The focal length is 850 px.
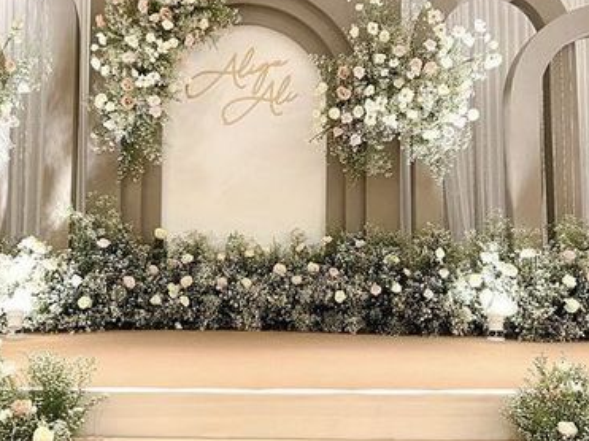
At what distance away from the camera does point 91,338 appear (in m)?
5.77

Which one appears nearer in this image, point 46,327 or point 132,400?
point 132,400

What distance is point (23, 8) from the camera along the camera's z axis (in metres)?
7.48

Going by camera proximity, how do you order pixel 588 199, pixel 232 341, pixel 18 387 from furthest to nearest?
1. pixel 588 199
2. pixel 232 341
3. pixel 18 387

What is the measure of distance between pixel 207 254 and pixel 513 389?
2.88 meters

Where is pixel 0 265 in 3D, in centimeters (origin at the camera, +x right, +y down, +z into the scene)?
(-209, 32, 593)

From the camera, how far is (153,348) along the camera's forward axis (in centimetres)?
531

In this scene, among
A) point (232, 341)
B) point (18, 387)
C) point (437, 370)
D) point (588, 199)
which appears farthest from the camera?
point (588, 199)

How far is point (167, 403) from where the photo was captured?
12.7 feet

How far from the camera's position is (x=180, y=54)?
20.7 ft

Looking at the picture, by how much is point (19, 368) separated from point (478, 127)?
4816mm

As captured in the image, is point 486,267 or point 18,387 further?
point 486,267

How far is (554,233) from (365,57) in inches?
80.5

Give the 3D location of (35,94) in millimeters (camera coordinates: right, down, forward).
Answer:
(-2296, -1119, 7352)

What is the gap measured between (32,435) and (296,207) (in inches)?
136

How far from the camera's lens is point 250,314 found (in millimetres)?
6276

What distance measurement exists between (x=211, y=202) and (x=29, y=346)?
1814 mm

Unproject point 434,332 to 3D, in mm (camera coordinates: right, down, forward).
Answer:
(1009, 808, 6292)

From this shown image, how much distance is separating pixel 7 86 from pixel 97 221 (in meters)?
1.19

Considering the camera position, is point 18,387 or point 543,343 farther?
point 543,343

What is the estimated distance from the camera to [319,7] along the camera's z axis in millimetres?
6587

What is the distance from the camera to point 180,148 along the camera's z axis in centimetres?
652

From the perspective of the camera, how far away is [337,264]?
6.38 meters
